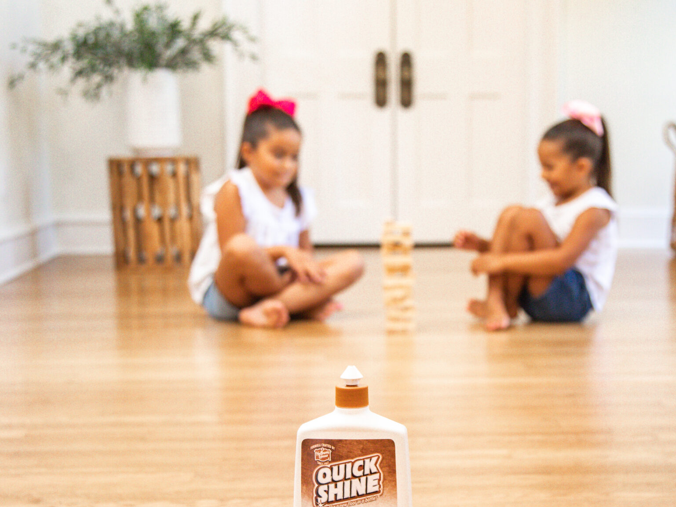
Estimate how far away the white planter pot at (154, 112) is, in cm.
430.1
